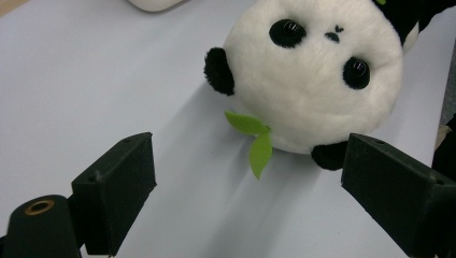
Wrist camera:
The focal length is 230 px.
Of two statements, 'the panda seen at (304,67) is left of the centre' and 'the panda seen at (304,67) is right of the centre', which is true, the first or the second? The second
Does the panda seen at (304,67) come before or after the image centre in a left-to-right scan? After
